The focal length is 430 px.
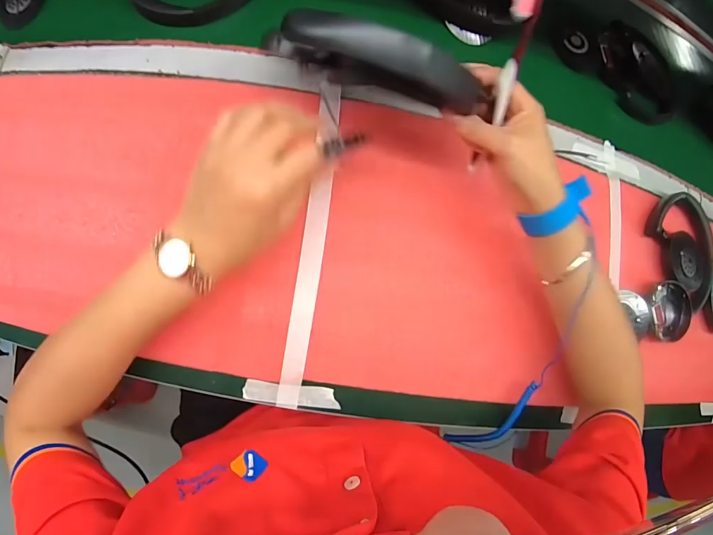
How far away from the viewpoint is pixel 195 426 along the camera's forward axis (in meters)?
0.48

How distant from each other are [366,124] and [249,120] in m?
0.16

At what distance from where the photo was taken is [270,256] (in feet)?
1.21

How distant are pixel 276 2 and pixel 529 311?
1.376 ft

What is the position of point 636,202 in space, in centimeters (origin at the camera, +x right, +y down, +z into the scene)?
(36.7, -8.0, 46.8)

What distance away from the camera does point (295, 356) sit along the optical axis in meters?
0.37

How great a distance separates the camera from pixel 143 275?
275mm

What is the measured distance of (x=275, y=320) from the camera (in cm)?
36.9

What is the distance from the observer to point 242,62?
15.17 inches

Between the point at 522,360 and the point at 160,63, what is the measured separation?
1.571 ft

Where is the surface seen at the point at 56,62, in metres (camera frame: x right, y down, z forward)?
(-0.320, -0.234, 0.353)

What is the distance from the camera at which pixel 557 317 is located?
0.36m

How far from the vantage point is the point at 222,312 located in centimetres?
35.3

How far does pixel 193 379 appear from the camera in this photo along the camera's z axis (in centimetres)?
35.4

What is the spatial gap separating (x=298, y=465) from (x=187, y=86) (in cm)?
35.7

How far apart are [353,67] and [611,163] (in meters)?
0.37

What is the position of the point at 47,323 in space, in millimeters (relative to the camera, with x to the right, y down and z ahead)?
(-284, 54, 325)
